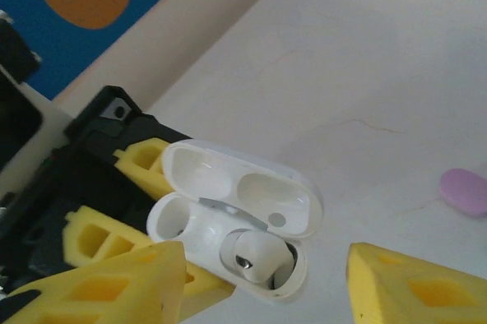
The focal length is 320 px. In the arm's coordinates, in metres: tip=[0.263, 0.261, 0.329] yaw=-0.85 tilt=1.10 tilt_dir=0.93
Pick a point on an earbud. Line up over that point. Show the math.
Earbud: pixel (260, 261)
Where the gripper would land: (269, 259)
Error right in the picture ~ -0.003 m
Error up in the picture ~ 0.000 m
Picture right, in the arm's axes = (cos(yaw), sin(yaw)) = (cos(-0.85), sin(-0.85)) = (0.660, -0.751)
Picture up, in the arm's axes = (-sin(yaw), cos(yaw)) = (0.751, 0.660)
Move = error right * picture right + error up * picture up = -0.003 * (0.660, -0.751) + 0.000 * (0.751, 0.660) = (-0.002, 0.002) m
Target = tip + move = (0.263, 0.261) + (-0.002, 0.002) = (0.261, 0.263) m
Length of the move = sqrt((-0.002)**2 + 0.002**2) = 0.003 m
Lined up before the move (within 0.02 m)? 0.003 < 0.02, so yes
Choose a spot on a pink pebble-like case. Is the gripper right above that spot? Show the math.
Pink pebble-like case: pixel (468, 192)
Where the gripper would land: (269, 259)
Error right in the picture ~ 0.121 m
Error up in the picture ~ 0.127 m
Picture right, in the arm's axes = (cos(yaw), sin(yaw)) = (cos(-0.85), sin(-0.85)) = (0.660, -0.751)
Picture up, in the arm's axes = (-sin(yaw), cos(yaw)) = (0.751, 0.660)
Move = error right * picture right + error up * picture up = 0.121 * (0.660, -0.751) + 0.127 * (0.751, 0.660) = (0.175, -0.007) m
Target = tip + move = (0.263, 0.261) + (0.175, -0.007) = (0.438, 0.254) m
Length of the move = sqrt(0.175**2 + (-0.007)**2) = 0.175 m
Lined up (within 0.02 m)? 0.175 >= 0.02, so no
